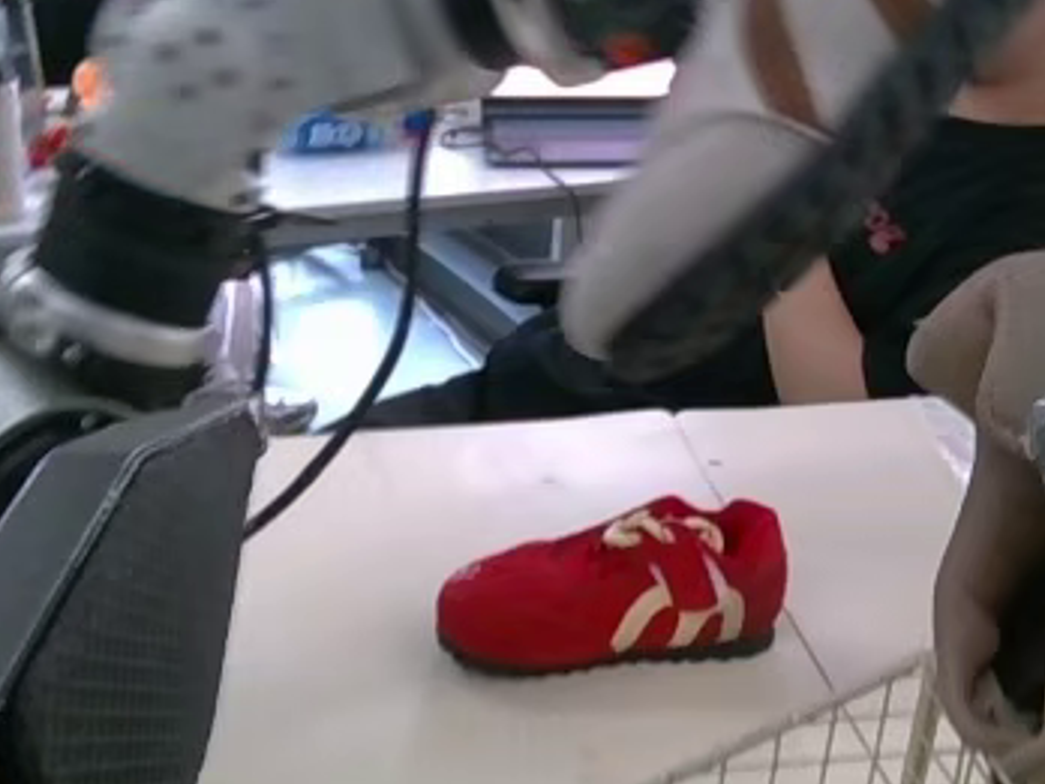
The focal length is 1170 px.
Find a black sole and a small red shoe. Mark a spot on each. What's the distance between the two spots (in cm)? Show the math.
Black sole: at (749, 644), depth: about 54.4 cm
Small red shoe: at (674, 581), depth: about 51.0 cm
Offset in the image plane: about 5.2 cm
Depth offset = 54.4 - 51.0 = 3.4 cm
Distance = sqrt(offset in the image plane^2 + depth offset^2) = sqrt(5.2^2 + 3.4^2) = 6.2 cm
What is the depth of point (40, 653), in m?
0.063
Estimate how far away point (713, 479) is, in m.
0.684
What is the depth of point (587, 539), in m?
0.539
